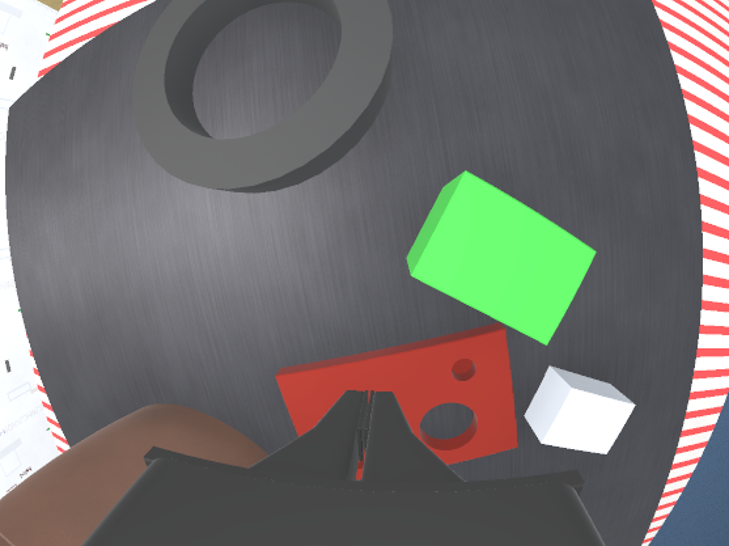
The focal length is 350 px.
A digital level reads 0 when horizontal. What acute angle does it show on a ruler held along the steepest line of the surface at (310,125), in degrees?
Approx. 0 deg.
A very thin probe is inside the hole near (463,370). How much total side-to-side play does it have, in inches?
Approx. 0.4 inches.
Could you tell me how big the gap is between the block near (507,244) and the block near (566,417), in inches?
Approx. 1.5 inches.
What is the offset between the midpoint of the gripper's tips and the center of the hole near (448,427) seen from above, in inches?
Approx. 1.6 inches.
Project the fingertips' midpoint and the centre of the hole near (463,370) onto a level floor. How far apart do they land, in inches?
Approx. 1.5 inches.
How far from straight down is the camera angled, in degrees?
Approx. 10 deg.
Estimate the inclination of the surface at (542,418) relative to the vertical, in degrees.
Approx. 0 deg.
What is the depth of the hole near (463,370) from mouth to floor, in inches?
Approx. 0.3 inches.
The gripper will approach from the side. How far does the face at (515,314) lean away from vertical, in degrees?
Approx. 90 deg.
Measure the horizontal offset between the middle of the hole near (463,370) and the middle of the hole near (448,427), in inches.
Approx. 1.1 inches.
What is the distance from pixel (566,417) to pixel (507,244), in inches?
Approx. 3.4 inches.
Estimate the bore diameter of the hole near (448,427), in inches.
Approx. 1.0 inches.
